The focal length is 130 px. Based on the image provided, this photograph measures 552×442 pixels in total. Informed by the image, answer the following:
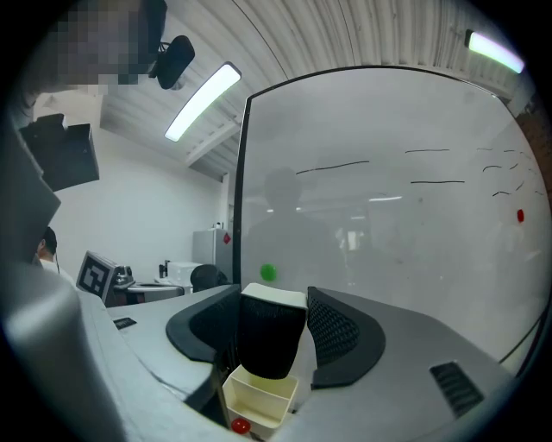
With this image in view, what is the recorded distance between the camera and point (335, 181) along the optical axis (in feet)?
0.638

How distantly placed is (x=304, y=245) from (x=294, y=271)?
0.142 feet

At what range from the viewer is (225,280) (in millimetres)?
748

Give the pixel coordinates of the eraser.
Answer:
(272, 340)

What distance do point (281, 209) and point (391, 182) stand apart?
0.184m

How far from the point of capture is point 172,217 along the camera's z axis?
194.3 centimetres

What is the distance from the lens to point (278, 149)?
25.3cm

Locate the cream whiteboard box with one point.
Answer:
(260,400)

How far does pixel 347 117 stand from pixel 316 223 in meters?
0.227

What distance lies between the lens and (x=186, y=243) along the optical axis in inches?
82.36

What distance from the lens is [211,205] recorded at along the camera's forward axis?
269.5 centimetres

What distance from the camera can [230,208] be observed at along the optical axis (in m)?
2.943

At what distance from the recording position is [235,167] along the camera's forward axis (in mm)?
2917

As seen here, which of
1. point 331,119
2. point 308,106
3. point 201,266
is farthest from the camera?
point 201,266

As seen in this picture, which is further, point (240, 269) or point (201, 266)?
point (201, 266)

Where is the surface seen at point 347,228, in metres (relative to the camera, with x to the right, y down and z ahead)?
(0.103, 0.012, 0.176)

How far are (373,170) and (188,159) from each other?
293.3cm

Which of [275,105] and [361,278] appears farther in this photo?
[275,105]

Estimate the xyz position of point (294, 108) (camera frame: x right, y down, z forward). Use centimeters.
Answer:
(4.4, -27.5, 26.2)
